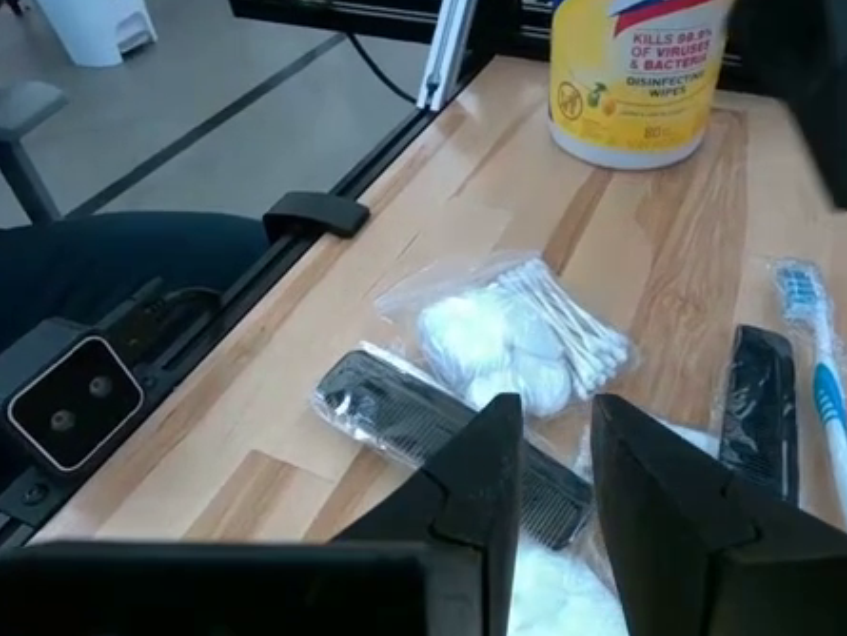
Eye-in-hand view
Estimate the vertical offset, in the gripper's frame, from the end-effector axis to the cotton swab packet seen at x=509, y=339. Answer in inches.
down by 2.0 inches
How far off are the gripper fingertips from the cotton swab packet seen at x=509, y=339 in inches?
6.4 inches
